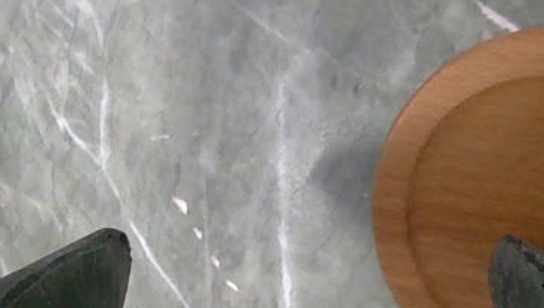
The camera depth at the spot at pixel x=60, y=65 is 22.8 cm.
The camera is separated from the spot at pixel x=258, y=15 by 18.2 cm.
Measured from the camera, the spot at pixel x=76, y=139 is 23.0 cm away.
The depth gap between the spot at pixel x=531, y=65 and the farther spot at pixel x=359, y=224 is 3.9 cm.
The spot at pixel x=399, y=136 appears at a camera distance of 15.5 cm.
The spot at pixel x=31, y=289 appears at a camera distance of 10.7 cm.
